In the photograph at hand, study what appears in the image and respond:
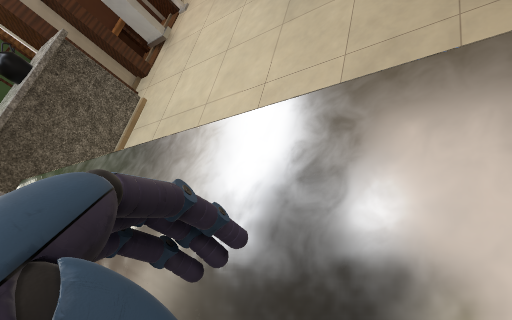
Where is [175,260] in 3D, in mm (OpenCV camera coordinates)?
(-47, 58, 212)

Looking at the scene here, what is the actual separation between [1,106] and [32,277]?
3.57 m

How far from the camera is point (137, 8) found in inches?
156.90

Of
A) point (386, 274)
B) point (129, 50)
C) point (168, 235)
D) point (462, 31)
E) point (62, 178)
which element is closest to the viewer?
point (62, 178)

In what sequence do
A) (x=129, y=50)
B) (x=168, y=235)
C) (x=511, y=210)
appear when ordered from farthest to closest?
(x=129, y=50) > (x=511, y=210) > (x=168, y=235)

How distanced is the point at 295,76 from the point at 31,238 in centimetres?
233.5

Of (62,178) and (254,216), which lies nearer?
(62,178)

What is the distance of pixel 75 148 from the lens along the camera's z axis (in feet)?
10.44

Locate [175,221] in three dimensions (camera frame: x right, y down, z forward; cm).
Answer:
(-4.5, 3.4, 20.4)

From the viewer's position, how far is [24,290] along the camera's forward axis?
0.07 m

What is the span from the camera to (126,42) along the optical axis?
14.516ft

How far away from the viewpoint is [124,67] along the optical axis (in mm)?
4119

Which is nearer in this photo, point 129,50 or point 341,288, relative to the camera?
point 341,288

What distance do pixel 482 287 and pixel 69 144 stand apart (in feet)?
10.97

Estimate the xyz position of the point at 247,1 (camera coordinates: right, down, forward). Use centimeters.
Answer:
(-8.0, -149.8, 346.8)

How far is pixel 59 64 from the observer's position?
3179 millimetres

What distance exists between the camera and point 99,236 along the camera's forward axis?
0.10 meters

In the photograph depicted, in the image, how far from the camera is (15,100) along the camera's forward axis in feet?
9.32

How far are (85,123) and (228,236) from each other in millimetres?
3440

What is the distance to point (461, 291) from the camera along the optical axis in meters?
0.36

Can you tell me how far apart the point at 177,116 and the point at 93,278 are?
3.11 meters

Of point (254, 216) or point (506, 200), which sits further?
point (254, 216)
